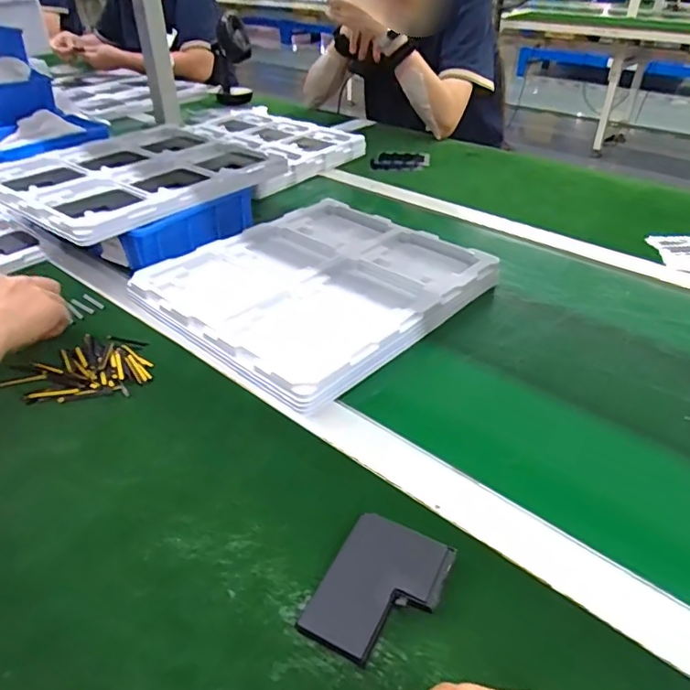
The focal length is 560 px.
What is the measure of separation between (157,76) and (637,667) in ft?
3.678

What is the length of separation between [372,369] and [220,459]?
0.160 metres

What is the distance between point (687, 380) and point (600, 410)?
0.093 meters

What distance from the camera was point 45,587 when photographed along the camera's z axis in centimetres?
33.7

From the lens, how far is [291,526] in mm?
383

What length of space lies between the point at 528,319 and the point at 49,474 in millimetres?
467

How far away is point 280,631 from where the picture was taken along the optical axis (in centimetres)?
32.1

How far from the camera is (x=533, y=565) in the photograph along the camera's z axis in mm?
358

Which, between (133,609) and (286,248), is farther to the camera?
(286,248)

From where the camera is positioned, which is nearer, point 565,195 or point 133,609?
point 133,609

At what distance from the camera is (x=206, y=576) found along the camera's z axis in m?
0.348

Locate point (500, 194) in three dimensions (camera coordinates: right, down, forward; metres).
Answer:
(0.251, -0.244, 0.902)

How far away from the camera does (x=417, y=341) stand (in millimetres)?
549

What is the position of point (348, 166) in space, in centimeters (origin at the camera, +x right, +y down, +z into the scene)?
(0.5, -30.2, 94.0)

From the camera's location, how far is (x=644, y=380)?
51.4cm

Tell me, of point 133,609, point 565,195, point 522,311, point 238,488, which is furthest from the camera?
point 565,195

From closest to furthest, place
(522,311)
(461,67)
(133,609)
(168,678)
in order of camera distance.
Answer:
(168,678) → (133,609) → (522,311) → (461,67)

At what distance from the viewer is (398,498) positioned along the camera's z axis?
1.313 feet

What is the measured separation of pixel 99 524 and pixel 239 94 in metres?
1.166

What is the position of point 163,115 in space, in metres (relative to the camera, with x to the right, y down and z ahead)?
(-0.355, -0.448, 1.089)

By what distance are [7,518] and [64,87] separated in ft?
3.594

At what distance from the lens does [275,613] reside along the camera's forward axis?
0.329 meters
